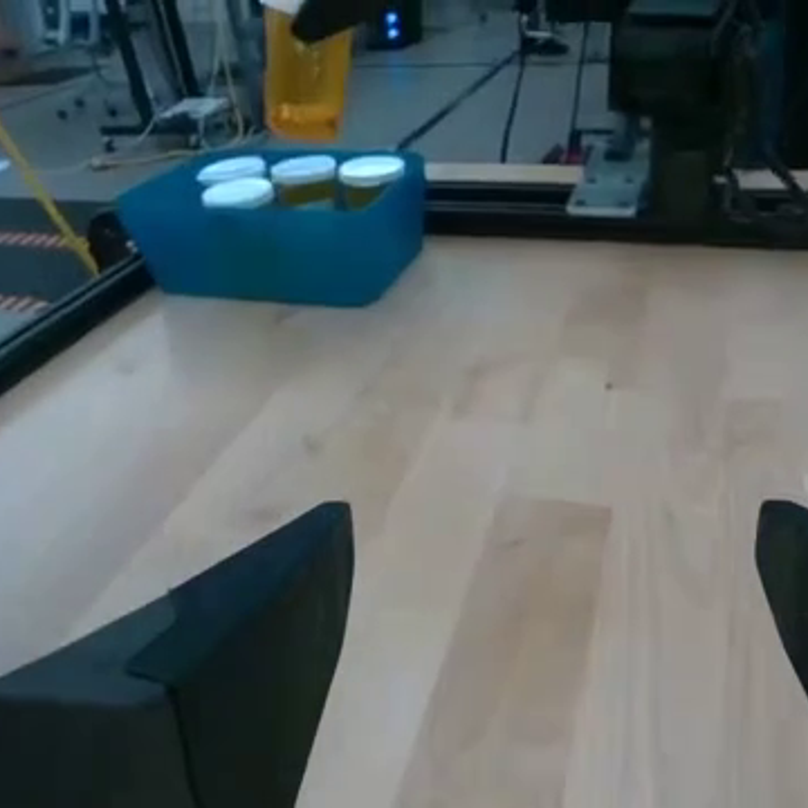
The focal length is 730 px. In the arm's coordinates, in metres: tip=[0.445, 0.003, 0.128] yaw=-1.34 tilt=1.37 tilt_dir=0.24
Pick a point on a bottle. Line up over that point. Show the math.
Bottle: at (310, 68)
Where the gripper would land: below the picture
Gap right in the picture ≈ -0.099 m
Gap up in the picture ≈ 0.308 m
Picture right, in the arm's axes = (cos(yaw), sin(yaw)) = (cos(-1.34), sin(-1.34)) = (0.229, -0.973)
Picture up, in the arm's axes = (-sin(yaw), cos(yaw)) = (0.973, 0.229)
Move = gap right × picture right + gap up × picture up = -0.099 × (0.229, -0.973) + 0.308 × (0.973, 0.229) = (0.277, 0.167) m
New position = tip + move = (0.445, 0.003) + (0.277, 0.167) = (0.722, 0.170) m
Length of the move = √(0.277² + 0.167²) = 0.323 m
Lined up before the move (within 0.02 m)? 0.323 ≥ 0.02, so no
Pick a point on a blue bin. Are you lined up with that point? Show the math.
Blue bin: at (310, 256)
Where the gripper would land: below the picture
Gap right in the picture ≈ -0.129 m
Gap up in the picture ≈ 0.354 m
Picture right, in the arm's axes = (cos(yaw), sin(yaw)) = (cos(-1.34), sin(-1.34)) = (0.229, -0.973)
Picture up, in the arm's axes = (-sin(yaw), cos(yaw)) = (0.973, 0.229)
Move = gap right × picture right + gap up × picture up = -0.129 × (0.229, -0.973) + 0.354 × (0.973, 0.229) = (0.315, 0.207) m
New position = tip + move = (0.445, 0.003) + (0.315, 0.207) = (0.760, 0.210) m
Length of the move = √(0.315² + 0.207²) = 0.377 m
Lined up (within 0.02 m)? 0.377 ≥ 0.02, so no
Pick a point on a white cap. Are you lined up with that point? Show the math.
White cap: at (364, 171)
Where the gripper would land: below the picture
Gap right in the picture ≈ -0.101 m
Gap up in the picture ≈ 0.419 m
Picture right, in the arm's axes = (cos(yaw), sin(yaw)) = (cos(-1.34), sin(-1.34)) = (0.229, -0.973)
Picture up, in the arm's axes = (-sin(yaw), cos(yaw)) = (0.973, 0.229)
Move = gap right × picture right + gap up × picture up = -0.101 × (0.229, -0.973) + 0.419 × (0.973, 0.229) = (0.385, 0.194) m
New position = tip + move = (0.445, 0.003) + (0.385, 0.194) = (0.830, 0.197) m
Length of the move = √(0.385² + 0.194²) = 0.431 m
Lined up (within 0.02 m)? 0.431 ≥ 0.02, so no
